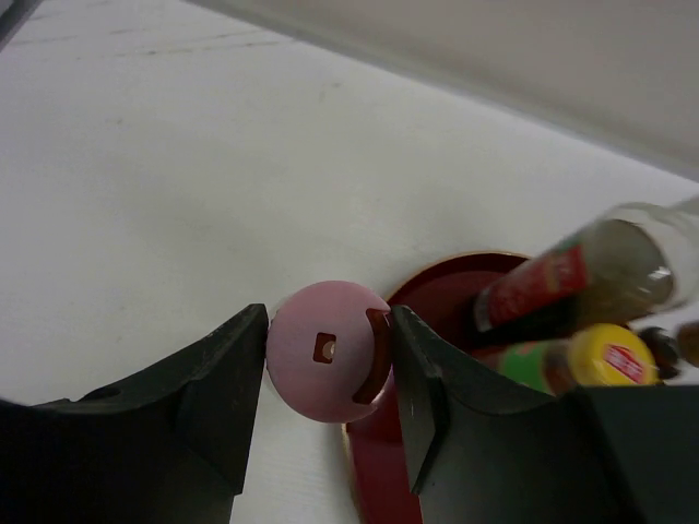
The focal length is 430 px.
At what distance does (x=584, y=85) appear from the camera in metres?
0.480

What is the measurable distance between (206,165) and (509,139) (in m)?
0.334

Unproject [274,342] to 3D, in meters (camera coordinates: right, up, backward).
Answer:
(-0.021, -0.024, -0.136)

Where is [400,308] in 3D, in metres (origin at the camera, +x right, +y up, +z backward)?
(0.019, -0.013, -0.138)

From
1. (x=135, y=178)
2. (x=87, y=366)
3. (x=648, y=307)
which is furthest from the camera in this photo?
(x=135, y=178)

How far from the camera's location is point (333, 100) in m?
0.449

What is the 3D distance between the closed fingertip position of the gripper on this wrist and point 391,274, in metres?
0.243

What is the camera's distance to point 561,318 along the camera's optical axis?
275 millimetres

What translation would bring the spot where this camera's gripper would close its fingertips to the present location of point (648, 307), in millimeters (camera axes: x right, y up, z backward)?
(175, -5, -84)

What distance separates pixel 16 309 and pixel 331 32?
420 millimetres

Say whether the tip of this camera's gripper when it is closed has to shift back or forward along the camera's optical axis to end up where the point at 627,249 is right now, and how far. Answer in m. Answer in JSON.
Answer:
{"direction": "forward", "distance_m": 0.074}

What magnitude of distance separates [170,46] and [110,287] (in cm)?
26.2

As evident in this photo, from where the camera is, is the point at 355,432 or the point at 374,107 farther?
the point at 374,107

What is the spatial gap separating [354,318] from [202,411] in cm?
6.6

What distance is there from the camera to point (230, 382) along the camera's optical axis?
3.98 inches

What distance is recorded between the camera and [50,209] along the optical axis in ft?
1.130

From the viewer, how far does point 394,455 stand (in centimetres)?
32.7

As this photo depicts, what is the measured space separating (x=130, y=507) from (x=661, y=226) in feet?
0.833

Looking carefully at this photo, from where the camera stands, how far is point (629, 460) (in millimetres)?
30

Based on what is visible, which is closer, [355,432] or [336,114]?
[355,432]

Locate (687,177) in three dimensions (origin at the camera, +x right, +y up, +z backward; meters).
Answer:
(0.435, 0.114, -0.529)

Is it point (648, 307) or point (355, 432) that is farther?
point (355, 432)

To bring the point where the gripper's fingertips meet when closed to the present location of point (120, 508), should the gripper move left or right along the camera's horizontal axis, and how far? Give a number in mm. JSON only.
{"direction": "left", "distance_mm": 26}

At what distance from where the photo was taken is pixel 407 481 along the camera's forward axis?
1.055 ft

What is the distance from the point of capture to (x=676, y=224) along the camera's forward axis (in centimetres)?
20.9

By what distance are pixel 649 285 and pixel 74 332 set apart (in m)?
0.375

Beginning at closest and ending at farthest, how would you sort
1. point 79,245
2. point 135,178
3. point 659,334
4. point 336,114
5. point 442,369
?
point 442,369 → point 659,334 → point 79,245 → point 135,178 → point 336,114
